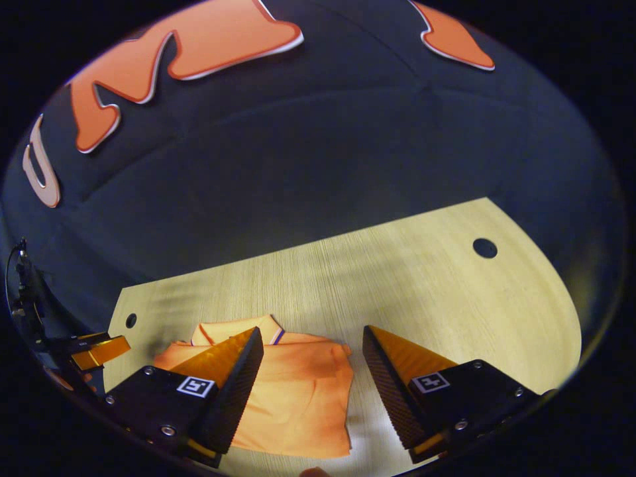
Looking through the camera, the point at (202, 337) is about 10.8 inches away.
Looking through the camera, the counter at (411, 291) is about 11.2 inches away.
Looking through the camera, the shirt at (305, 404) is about 7.1 inches away.
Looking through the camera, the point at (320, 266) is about 14.4 inches away.
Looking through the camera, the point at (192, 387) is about 2.2 inches away.
